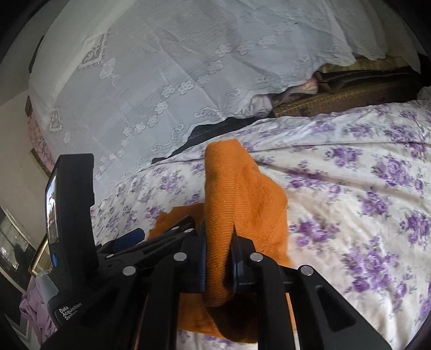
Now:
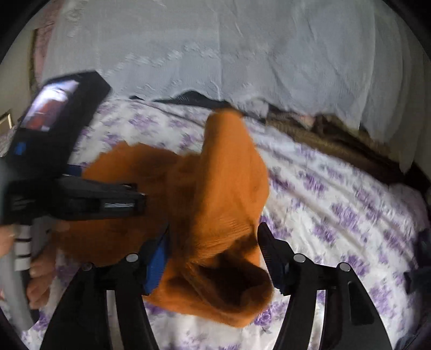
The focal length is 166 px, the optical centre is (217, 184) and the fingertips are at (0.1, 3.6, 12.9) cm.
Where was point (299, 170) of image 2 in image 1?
[324, 151]
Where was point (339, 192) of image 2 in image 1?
[374, 147]
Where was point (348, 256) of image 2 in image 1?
[407, 219]
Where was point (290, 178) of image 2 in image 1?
[319, 165]
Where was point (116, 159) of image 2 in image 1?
[160, 231]
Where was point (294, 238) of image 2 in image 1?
[343, 231]
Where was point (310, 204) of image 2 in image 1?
[350, 181]
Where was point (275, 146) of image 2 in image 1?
[290, 138]
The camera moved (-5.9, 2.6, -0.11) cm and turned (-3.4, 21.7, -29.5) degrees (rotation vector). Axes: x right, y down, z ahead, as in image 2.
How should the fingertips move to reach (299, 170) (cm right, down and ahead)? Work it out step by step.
Same point in image 1: (324, 151)
Lens distortion: too large to triangulate
Depth by eye ≈ 27.8 cm
Right of the camera ≈ 15.1 cm
Down from the camera ≈ -2.5 cm
From the fingertips = (right, down, depth) − fingertips = (15.1, -2.5, 27.8) − (0.1, 3.6, 12.9) = (15.0, -6.1, 14.9) cm
Between the fingers? no
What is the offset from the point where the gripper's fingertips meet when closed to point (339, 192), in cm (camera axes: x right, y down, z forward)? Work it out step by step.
Same point in image 1: (374, 147)
Lens distortion: too large to triangulate
Depth by eye ≈ 24.8 cm
Right of the camera ≈ 22.8 cm
Down from the camera ≈ 1.6 cm
From the fingertips = (right, down, depth) − fingertips = (22.8, 1.6, 24.8) − (0.1, 3.6, 12.9) = (22.7, -2.0, 11.9) cm
Between the fingers? no
